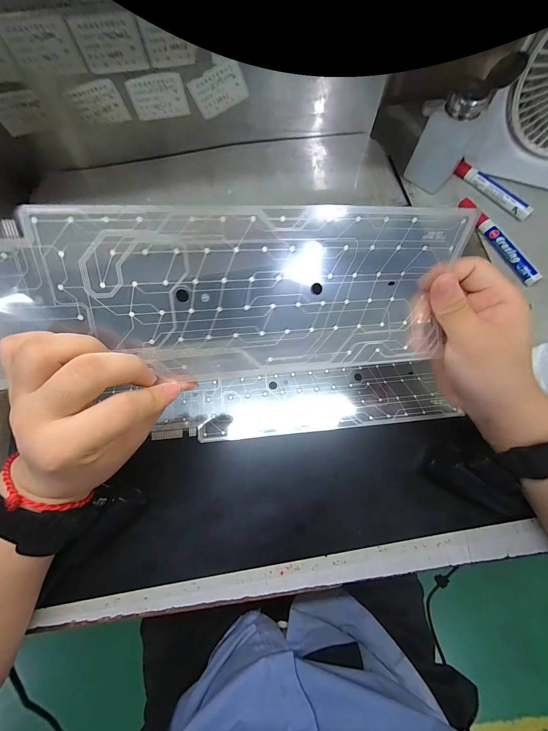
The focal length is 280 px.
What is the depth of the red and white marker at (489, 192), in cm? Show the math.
Edges: (457, 165), (528, 216)
True size across the view ≈ 12.0 cm
Apparent size = √((528 − 457)² + (216 − 165)²) = 87 px
Depth = focal length × true size / apparent size = 280 × 12.0 / 87 = 38.6 cm
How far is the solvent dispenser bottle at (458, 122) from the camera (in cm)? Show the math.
Edges: (514, 52), (420, 189)
True size across the view ≈ 20.4 cm
Apparent size = √((514 − 420)² + (189 − 52)²) = 166 px
Depth = focal length × true size / apparent size = 280 × 20.4 / 166 = 34.4 cm
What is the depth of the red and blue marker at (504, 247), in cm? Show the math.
Edges: (462, 199), (535, 283)
True size across the view ≈ 14.1 cm
Apparent size = √((535 − 462)² + (283 − 199)²) = 111 px
Depth = focal length × true size / apparent size = 280 × 14.1 / 111 = 35.6 cm
